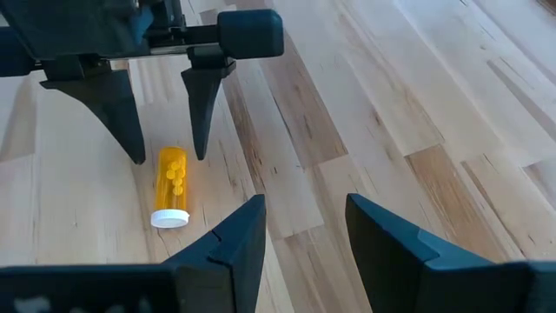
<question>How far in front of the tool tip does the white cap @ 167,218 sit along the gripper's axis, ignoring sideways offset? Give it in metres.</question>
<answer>0.080</answer>
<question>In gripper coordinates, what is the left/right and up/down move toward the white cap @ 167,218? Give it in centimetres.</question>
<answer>9.6 left, 5.9 down</answer>
